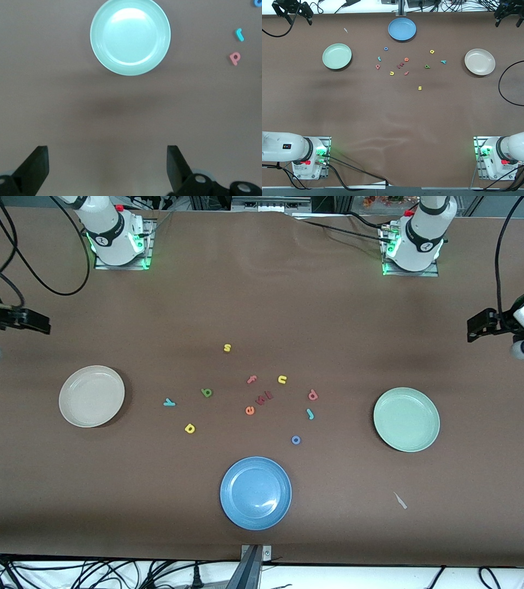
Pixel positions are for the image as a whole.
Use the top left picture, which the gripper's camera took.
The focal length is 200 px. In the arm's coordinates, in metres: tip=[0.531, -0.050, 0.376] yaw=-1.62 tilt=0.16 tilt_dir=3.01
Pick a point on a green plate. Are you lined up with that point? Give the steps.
Green plate: pixel (130, 34)
Spot straight below the gripper: (118, 62)
Error right in the image ≈ 0.032 m
Error up in the image ≈ 0.073 m
Image right, in the arm's axes = (cos(yaw), sin(yaw)) = (cos(-1.62), sin(-1.62)) = (-0.049, -0.999)
Image up, in the arm's axes = (-sin(yaw), cos(yaw)) = (0.999, -0.049)
Move = error right × image right + error up × image up = 0.032 × (-0.049, -0.999) + 0.073 × (0.999, -0.049) = (0.071, -0.036) m
Target = tip + move = (0.531, -0.050) + (0.071, -0.036) = (0.602, -0.086) m
Length of the move = √(0.071² + (-0.036)²) = 0.080 m
Lined up (within 0.02 m)? 0.080 ≥ 0.02, so no
